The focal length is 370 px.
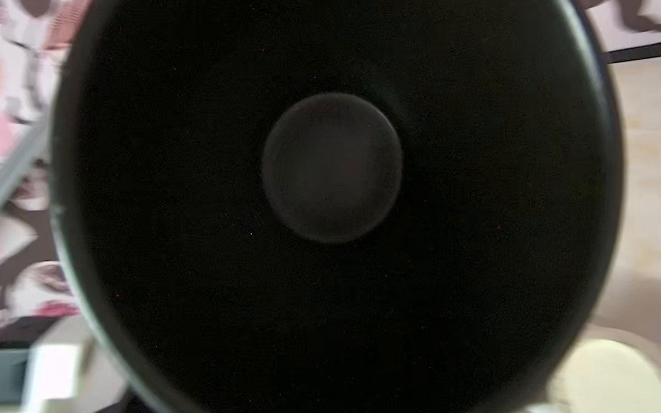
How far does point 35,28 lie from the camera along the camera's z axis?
55.2 centimetres

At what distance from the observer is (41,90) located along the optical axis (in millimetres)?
573

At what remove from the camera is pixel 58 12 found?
562 millimetres

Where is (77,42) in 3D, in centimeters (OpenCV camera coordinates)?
(-3.8, -2.3, 5.4)

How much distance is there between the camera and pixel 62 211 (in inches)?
2.14

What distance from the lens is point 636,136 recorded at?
392 millimetres

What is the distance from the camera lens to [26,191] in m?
0.583

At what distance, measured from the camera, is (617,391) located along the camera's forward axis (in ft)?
0.853

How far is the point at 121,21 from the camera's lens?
57 mm

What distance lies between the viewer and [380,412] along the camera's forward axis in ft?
0.233

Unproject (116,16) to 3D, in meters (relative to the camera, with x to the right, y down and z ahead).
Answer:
(-0.034, -0.028, 0.055)
